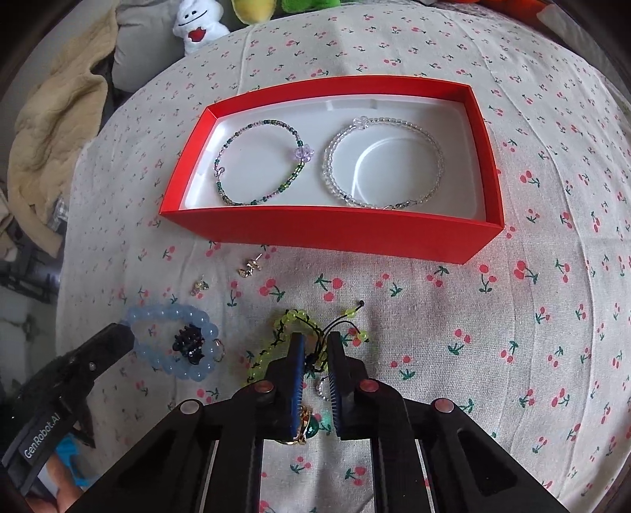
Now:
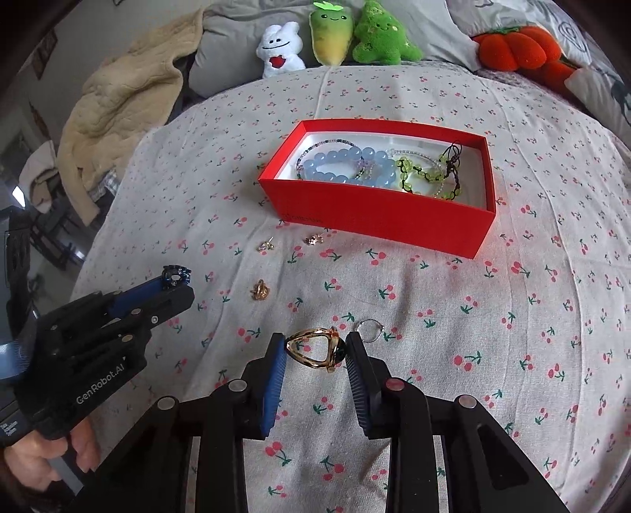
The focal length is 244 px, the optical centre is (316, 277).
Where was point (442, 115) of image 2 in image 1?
[399, 56]
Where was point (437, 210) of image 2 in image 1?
[407, 228]
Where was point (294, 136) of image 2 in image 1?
[198, 134]
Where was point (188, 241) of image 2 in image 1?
[126, 289]
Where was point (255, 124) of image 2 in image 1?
[175, 114]
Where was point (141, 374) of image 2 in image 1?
[132, 437]
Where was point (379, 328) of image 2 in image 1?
hidden
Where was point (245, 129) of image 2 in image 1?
[166, 123]
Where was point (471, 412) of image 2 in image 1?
on the gripper
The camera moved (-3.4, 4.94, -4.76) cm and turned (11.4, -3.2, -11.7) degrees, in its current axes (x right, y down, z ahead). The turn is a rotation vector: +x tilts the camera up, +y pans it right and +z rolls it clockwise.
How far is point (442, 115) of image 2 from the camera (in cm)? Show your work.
Same point in image 1: (399, 56)
Lens distortion: too large to triangulate
Depth ~ 24.7 cm
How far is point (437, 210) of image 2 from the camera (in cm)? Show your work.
Same point in image 1: (407, 228)
Lens distortion: too large to triangulate
Depth ~ 13.7 cm
